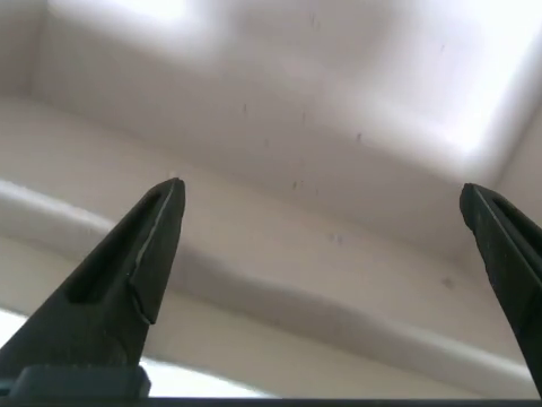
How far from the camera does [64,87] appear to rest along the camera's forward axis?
0.25 metres

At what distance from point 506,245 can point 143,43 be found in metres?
0.23

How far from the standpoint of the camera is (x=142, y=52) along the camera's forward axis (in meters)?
0.24

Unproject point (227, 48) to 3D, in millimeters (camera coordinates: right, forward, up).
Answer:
(-26, 228, 95)

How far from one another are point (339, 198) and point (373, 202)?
0.077 ft

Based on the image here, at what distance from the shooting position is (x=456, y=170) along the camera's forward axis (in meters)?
0.23

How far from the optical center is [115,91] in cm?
24.7

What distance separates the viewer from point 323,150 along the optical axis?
9.55 inches

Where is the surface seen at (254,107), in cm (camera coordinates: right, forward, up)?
(-1.0, 23.9, 6.1)

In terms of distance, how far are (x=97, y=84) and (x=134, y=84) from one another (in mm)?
25

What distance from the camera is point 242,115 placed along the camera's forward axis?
0.24 metres

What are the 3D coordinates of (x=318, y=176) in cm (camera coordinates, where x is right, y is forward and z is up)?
(3.3, 24.9, 1.8)

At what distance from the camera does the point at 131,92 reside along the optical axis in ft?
0.81

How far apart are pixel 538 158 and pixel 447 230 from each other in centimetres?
7.2

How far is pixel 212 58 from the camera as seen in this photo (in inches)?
9.11

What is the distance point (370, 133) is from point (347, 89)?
3.2cm

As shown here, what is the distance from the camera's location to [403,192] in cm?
24.6
